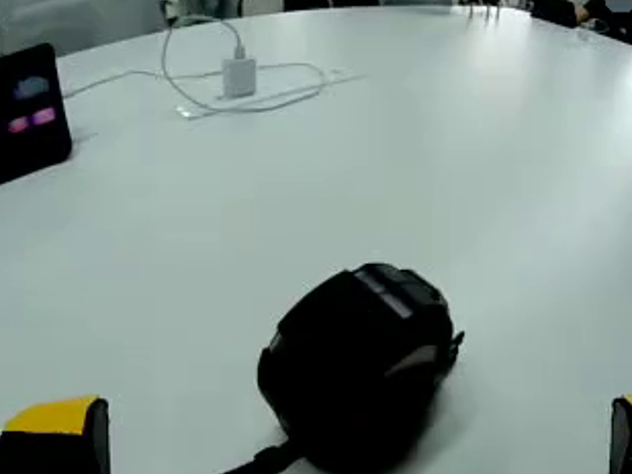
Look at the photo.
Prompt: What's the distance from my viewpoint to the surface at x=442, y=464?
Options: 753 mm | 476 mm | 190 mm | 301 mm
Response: 190 mm

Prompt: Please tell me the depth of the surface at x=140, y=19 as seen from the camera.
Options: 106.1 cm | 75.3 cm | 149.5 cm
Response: 106.1 cm

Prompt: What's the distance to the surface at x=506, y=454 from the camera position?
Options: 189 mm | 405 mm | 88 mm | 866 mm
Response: 189 mm

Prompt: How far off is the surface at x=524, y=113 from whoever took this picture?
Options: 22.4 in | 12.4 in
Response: 22.4 in

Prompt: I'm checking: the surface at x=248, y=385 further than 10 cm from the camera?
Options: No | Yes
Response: Yes

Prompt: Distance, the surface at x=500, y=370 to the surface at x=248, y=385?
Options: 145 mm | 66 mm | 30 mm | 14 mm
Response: 145 mm

